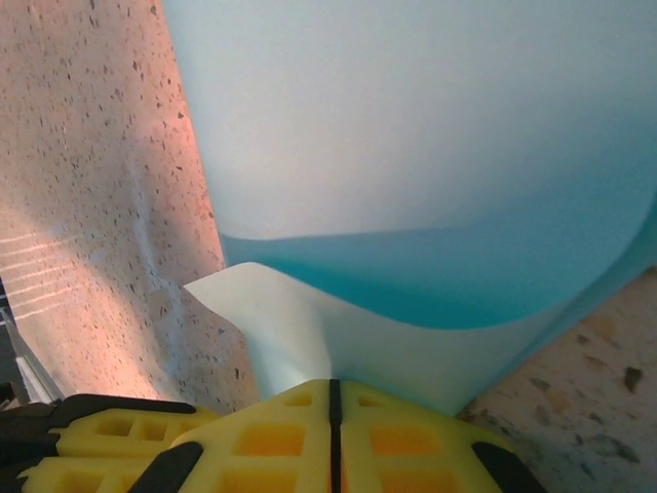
The depth of the paper at (411, 144) is 2.5in.
Pixel (79, 161) sits 6.7in from the camera.
From the lens, pixel (418, 220) is about 2.7in away.
Looking through the camera, pixel (388, 55) is about 2.5in away.
The distance between the lens and pixel (341, 419) is 2.8in.
From the look of it, pixel (292, 221) is 3.5in from the camera.
Relative to the camera, pixel (424, 149) sits at a depth of 2.5in.
The z-distance from the camera to pixel (374, 146) is 2.7in.
